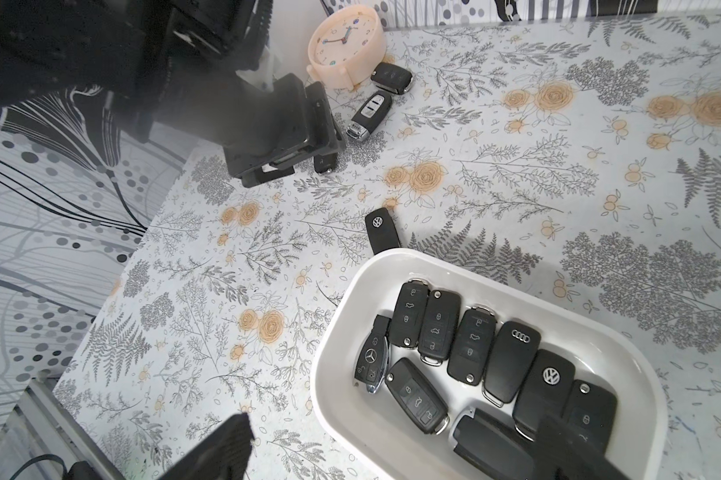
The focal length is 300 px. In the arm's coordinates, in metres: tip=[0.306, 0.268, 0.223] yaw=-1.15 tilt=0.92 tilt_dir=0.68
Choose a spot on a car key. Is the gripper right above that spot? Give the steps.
Car key: at (418, 399)
Spot straight below the gripper: (464, 414)
Gap right in the image: about -0.041 m
Gap up in the image: about 0.012 m
Image right, in the arm's axes = (cos(yaw), sin(yaw)) = (cos(-1.15), sin(-1.15)) = (0.408, -0.913)
Image up, in the arm's axes = (-sin(yaw), cos(yaw)) = (0.913, 0.408)
Move = gap right * image right + gap up * image up = -0.041 * (0.408, -0.913) + 0.012 * (0.913, 0.408) = (-0.006, 0.042) m
Target = tip + move = (0.306, 0.268) + (-0.006, 0.042) = (0.300, 0.310) m
Distance to move = sqrt((-0.006)^2 + 0.042^2) = 0.042 m
Lined up (within 0.02 m)? 0.042 >= 0.02, so no
